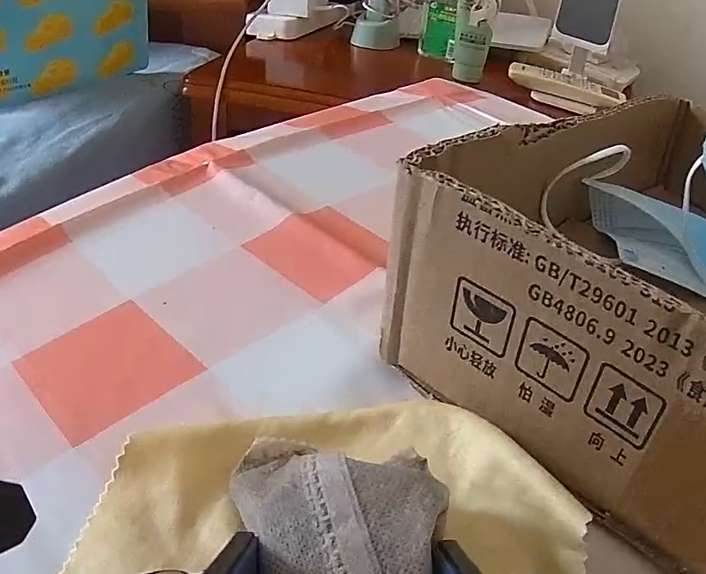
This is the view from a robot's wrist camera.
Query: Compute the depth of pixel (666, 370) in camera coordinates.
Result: I'd say 145 mm.
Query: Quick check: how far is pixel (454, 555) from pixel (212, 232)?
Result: Best guess: 212 mm.
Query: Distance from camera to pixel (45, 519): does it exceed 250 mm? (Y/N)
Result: N
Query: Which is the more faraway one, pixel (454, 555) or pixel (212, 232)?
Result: Pixel (212, 232) is further away.
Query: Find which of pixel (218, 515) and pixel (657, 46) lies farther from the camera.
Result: Pixel (657, 46) is deeper.
